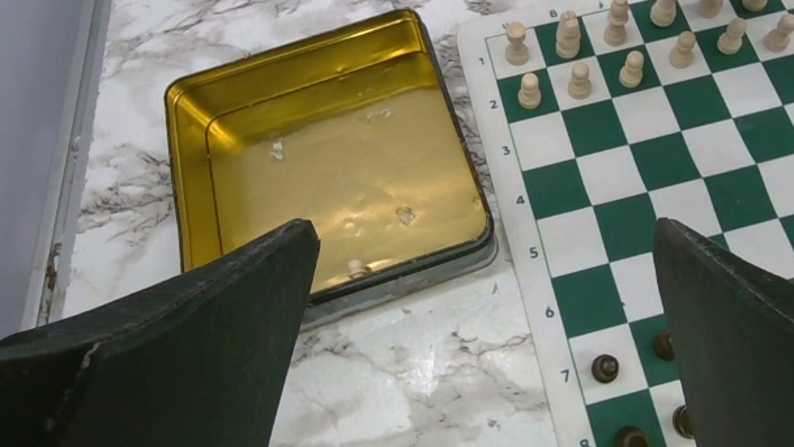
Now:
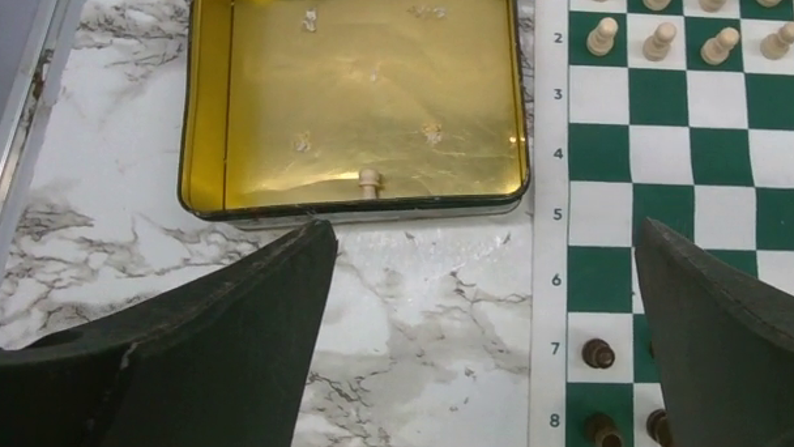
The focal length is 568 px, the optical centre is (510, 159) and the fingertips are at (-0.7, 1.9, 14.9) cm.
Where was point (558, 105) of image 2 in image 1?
[508, 159]
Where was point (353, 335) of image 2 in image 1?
[375, 418]
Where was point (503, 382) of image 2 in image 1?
[527, 423]
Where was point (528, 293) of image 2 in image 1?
[527, 332]
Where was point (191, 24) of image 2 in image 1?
[174, 179]
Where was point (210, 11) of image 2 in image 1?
[191, 166]
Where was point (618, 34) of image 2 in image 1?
[542, 85]
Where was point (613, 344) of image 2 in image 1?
[618, 356]
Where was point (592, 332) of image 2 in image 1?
[596, 350]
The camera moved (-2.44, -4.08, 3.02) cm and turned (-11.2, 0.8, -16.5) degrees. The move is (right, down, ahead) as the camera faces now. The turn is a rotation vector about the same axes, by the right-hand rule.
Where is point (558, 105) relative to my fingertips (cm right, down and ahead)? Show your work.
Same point in image 1: (508, 159)
Lens distortion: small
With the camera's turn undone = (508, 159) rotated by (11.2, -0.8, 16.5) degrees = (516, 46)
Shift in y = 46 − 105 = -59 px
Pixels from centre = 46 − 159 = -113 px
Depth = (focal length × move down − pixels from centre × move ahead) / shift = (568 × (-4.08) − (-113) × 3.02) / (-59) = (-2317.44 − (-341.26)) / (-59) = -1976.18 / (-59) = 33.5 cm
Right of the camera = (x − centre x) × depth / focal length = (558 − 510) × 33.5 / 568 = 2.8 cm
Down from the camera = (y − centre y) × depth / focal length = (105 − 159) × 33.5 / 568 = -3.2 cm
From the fingertips = (right, down, depth) − fingertips = (2.8, -3.2, 33.5) − (-0.7, 1.9, 14.9) = (3.5, -5.1, 18.6) cm
Between the fingers? no
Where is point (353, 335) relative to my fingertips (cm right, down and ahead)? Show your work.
Same point in image 1: (375, 418)
Lens distortion: small
With the camera's turn undone = (375, 418) rotated by (11.2, -0.8, 16.5) degrees = (326, 249)
Shift in y = 249 − 335 = -86 px
Pixels from centre = 249 − 159 = 90 px
Depth = (focal length × move down − pixels from centre × move ahead) / shift = (568 × (-4.08) − 90 × 3.02) / (-86) = (-2317.44 − 271.8) / (-86) = -2589.24 / (-86) = 30.1 cm
Right of the camera = (x − centre x) × depth / focal length = (353 − 510) × 30.1 / 568 = -8.3 cm
Down from the camera = (y − centre y) × depth / focal length = (335 − 159) × 30.1 / 568 = 9.3 cm
From the fingertips = (right, down, depth) − fingertips = (-8.3, 9.3, 30.1) − (-0.7, 1.9, 14.9) = (-7.6, 7.4, 15.2) cm
Between the fingers? no
